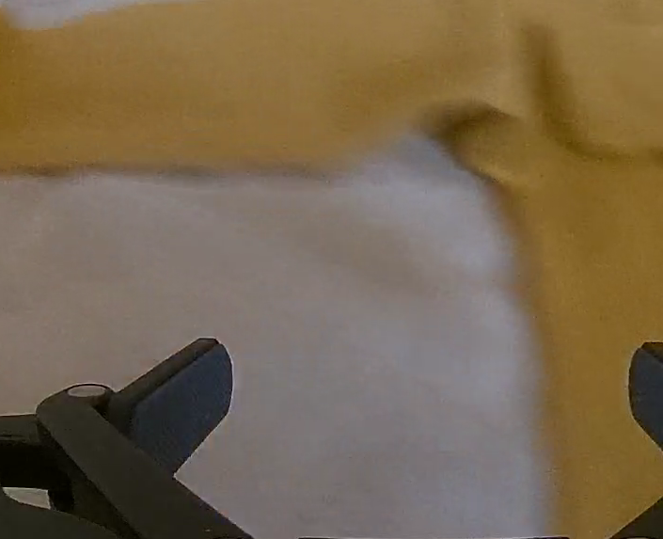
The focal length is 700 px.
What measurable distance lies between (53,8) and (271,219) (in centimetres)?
15.7

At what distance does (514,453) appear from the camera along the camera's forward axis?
0.157 metres

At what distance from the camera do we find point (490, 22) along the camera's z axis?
26.4 centimetres

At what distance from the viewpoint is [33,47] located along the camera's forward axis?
0.844ft

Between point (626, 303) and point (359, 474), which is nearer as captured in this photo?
point (359, 474)

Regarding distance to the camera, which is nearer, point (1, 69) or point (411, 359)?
point (411, 359)

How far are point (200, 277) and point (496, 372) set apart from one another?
8.3 cm

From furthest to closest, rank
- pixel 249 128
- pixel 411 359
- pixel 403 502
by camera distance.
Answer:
1. pixel 249 128
2. pixel 411 359
3. pixel 403 502

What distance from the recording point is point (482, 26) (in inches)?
10.30

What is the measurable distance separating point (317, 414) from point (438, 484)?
3.3cm

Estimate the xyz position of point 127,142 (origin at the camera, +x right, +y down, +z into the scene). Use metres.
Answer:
(-0.071, -0.042, 0.230)

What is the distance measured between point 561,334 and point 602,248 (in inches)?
1.39

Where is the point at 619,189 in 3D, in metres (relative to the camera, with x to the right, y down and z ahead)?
(0.093, -0.025, 0.212)

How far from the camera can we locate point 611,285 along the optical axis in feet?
0.620

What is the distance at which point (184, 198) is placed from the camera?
21.2cm

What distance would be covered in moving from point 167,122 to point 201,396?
14.1cm

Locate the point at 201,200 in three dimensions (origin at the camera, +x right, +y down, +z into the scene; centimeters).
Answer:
(-4.0, -2.0, 21.1)

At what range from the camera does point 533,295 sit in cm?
18.8

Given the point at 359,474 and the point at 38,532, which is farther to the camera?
the point at 359,474

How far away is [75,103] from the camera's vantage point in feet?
0.787

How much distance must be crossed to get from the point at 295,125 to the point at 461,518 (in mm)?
140

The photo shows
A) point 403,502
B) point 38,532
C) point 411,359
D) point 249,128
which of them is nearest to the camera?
point 38,532

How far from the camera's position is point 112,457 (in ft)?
0.271
